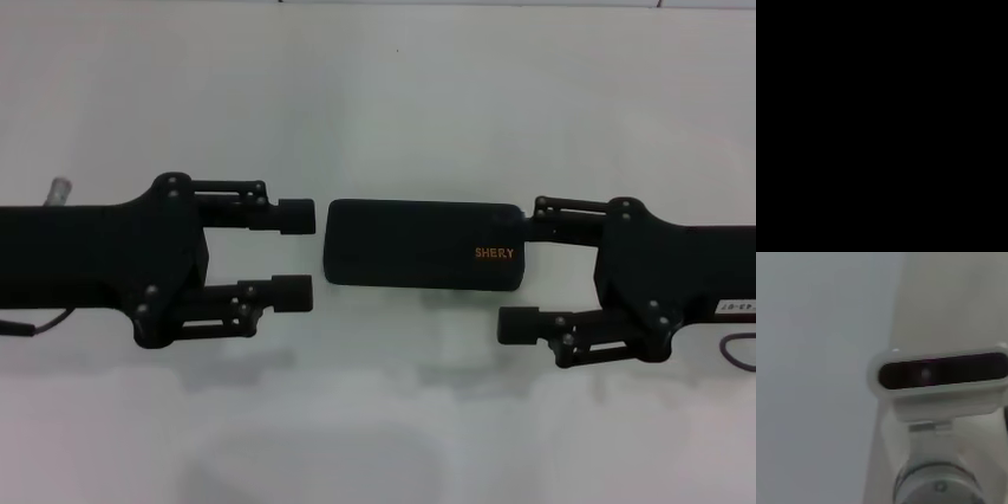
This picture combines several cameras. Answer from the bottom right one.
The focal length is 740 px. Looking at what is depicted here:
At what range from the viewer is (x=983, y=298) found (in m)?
1.775

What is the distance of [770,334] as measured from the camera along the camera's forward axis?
34.66 inches

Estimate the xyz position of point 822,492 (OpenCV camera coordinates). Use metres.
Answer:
(-0.072, 0.139, 0.903)

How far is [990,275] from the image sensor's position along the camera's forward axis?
1.779 metres

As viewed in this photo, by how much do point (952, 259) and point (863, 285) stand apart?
918 mm

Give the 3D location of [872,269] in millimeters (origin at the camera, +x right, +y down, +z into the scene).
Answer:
(-12, -132, 894)

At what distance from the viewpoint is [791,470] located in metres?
0.895

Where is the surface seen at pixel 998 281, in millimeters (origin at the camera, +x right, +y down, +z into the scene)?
(278, -230, 1779)

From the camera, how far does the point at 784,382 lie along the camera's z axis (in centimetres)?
88.6

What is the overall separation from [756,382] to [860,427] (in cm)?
13.7

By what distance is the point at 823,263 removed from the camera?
886 millimetres

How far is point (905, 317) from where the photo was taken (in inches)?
69.10

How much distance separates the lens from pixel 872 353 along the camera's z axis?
2.962 ft

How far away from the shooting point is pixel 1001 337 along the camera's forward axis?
1.777 metres
